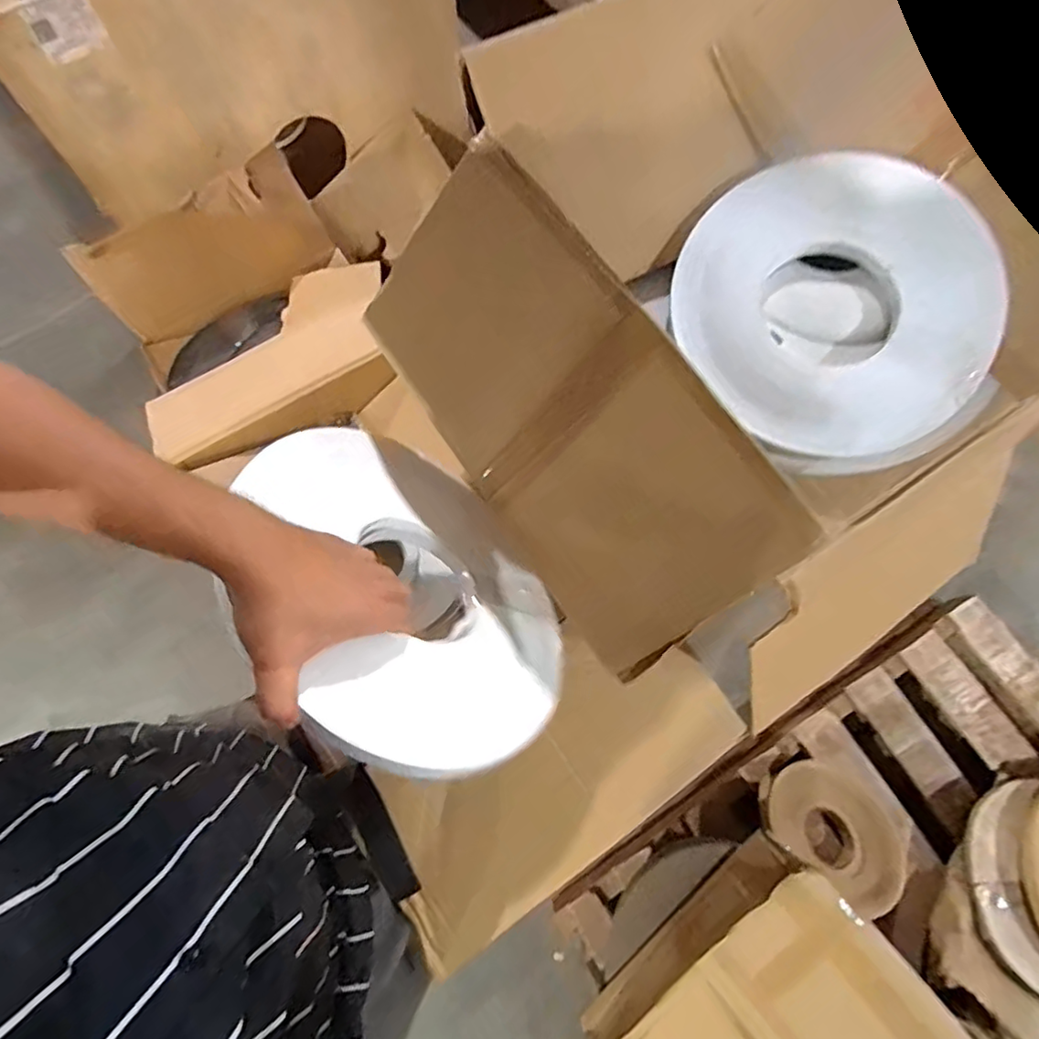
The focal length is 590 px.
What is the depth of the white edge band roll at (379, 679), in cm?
56.5
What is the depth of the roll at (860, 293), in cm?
55.2
